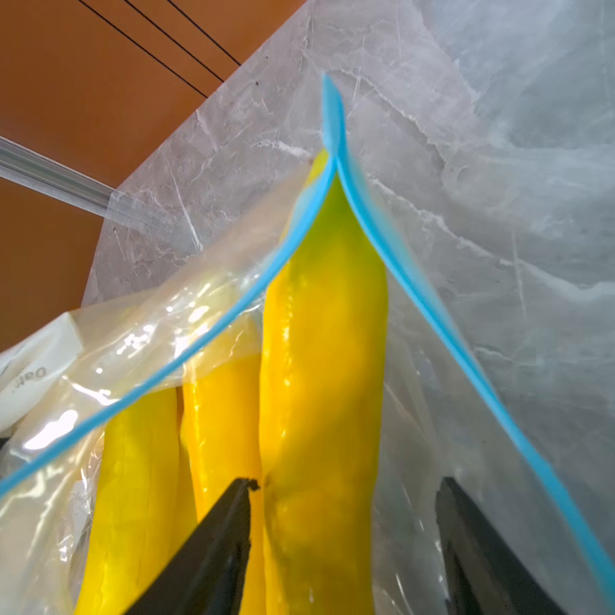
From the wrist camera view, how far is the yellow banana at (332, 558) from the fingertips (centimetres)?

1.5

